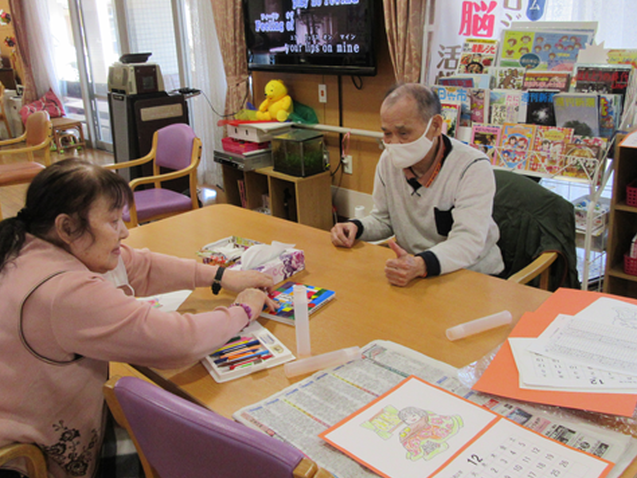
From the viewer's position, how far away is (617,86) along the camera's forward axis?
7.23 feet

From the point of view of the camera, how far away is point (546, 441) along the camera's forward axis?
898 mm

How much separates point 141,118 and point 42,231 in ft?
10.6

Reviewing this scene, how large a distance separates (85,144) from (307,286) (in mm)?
6639

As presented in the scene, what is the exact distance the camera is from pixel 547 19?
2.65 meters

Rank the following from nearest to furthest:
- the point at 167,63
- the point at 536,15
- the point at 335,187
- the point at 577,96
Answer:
the point at 577,96 < the point at 536,15 < the point at 335,187 < the point at 167,63

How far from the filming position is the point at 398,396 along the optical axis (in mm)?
1021

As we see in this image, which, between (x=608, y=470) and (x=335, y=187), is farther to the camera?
(x=335, y=187)

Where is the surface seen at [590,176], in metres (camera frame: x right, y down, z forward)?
(1.08, -0.25, 2.26)

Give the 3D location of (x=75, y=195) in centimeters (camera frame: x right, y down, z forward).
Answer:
(-50, -9, 111)

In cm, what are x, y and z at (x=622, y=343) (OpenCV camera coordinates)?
(59, 20, 112)

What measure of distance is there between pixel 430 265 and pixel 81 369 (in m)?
0.91

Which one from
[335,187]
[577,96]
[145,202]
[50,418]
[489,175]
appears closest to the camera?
[50,418]

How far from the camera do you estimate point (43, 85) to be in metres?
7.49

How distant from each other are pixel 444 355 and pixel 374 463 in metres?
0.36

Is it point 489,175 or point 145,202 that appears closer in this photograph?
point 489,175

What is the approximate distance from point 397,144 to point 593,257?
144 centimetres

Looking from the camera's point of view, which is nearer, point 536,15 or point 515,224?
point 515,224

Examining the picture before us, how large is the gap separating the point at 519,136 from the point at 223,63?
277 centimetres

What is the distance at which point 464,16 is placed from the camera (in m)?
2.93

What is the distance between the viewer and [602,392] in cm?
99

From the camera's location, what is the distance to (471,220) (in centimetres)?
169

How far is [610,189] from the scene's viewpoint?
2545 millimetres
